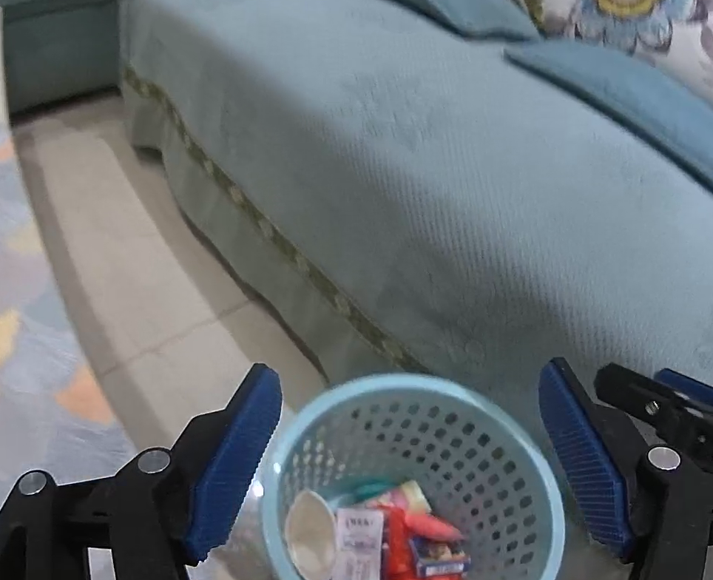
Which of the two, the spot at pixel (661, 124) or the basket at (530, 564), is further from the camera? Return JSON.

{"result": "spot at pixel (661, 124)"}

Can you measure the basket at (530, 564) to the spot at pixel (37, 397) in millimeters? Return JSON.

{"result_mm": 411}

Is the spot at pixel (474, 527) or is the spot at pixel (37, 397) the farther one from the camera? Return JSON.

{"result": "spot at pixel (474, 527)"}

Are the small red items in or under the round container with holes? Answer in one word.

In

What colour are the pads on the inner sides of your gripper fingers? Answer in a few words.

Dark blue

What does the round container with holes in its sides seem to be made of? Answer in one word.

Plastic

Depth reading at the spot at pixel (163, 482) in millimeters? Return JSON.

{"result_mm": 77}

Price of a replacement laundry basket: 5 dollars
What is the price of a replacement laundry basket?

A replacement laundry basket costs 5 dollars.

